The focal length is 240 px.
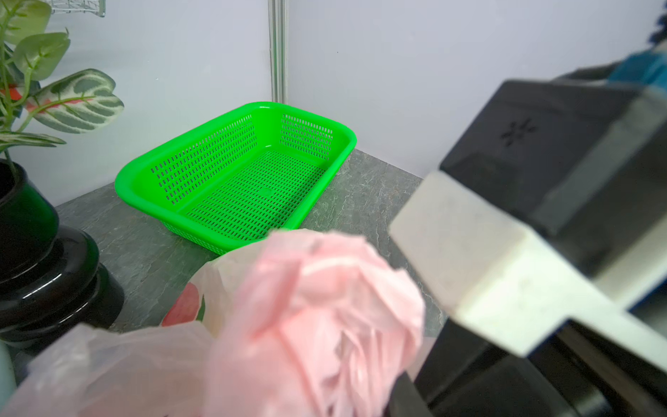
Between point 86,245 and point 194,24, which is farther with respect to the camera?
point 194,24

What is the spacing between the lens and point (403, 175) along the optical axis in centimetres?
61.4

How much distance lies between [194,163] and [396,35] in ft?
1.668

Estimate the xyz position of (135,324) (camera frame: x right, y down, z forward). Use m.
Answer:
(-0.243, 0.133, 0.301)

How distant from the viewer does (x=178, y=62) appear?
50.8 centimetres

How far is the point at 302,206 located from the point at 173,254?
0.213 m

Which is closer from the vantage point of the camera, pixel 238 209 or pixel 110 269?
pixel 110 269

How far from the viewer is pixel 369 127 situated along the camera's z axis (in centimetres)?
69.2

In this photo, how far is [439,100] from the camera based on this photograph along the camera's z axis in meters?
0.568

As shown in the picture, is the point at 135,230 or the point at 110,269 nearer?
the point at 110,269

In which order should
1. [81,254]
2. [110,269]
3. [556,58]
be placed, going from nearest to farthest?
[81,254], [110,269], [556,58]

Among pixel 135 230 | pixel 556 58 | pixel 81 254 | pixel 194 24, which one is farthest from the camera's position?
pixel 194 24

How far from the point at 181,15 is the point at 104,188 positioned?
1.123 ft

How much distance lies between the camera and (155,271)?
1.158ft

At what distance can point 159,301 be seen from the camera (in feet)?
1.064

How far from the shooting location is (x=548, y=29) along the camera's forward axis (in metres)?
0.428

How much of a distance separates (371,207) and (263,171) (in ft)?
0.827

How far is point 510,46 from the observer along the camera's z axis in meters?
0.464

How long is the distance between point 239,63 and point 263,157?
258mm

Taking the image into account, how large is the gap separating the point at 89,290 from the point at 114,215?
0.193 m

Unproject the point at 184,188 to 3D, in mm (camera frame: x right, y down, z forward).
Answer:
(-265, -33, 434)

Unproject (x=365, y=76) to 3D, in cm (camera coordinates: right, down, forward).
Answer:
(8.6, -32.5, 62.9)

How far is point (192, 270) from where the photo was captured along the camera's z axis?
14.22 inches
